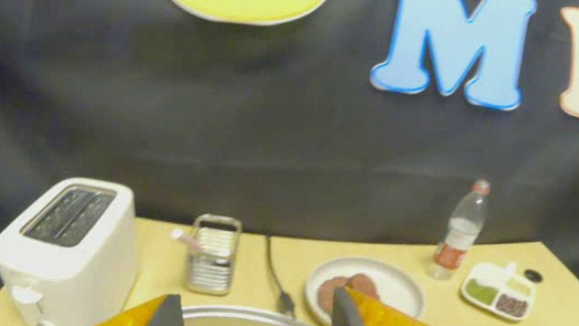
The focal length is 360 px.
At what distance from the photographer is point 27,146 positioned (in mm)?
612

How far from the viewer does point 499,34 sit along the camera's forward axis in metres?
0.574

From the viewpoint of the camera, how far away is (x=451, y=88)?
62.0 cm

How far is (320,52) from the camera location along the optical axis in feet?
1.889

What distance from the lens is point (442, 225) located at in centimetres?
76.9

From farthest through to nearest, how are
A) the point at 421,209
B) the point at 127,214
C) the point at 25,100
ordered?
the point at 421,209 > the point at 25,100 > the point at 127,214

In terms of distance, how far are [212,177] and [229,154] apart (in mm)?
66

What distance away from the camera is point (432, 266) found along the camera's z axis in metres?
0.673

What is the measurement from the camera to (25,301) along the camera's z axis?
291mm

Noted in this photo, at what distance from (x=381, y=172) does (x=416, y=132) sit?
115 millimetres

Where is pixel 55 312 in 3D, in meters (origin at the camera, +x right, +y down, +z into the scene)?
(-0.269, 0.209, 0.317)

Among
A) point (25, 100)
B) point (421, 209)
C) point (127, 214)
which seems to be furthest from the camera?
point (421, 209)

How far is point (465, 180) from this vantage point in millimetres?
714

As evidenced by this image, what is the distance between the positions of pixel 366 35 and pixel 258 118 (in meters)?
0.256

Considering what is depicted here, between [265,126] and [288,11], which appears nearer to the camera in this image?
[288,11]

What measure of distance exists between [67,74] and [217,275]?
0.502 m

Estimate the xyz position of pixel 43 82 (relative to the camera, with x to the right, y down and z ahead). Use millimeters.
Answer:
(-479, -175, 553)

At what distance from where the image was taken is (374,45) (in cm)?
57.6

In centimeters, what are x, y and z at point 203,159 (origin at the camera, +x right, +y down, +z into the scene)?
(-16.2, -0.6, 65.7)

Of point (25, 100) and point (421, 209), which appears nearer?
point (25, 100)

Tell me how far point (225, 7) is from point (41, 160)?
53.6 centimetres

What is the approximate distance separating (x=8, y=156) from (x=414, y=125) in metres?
0.870
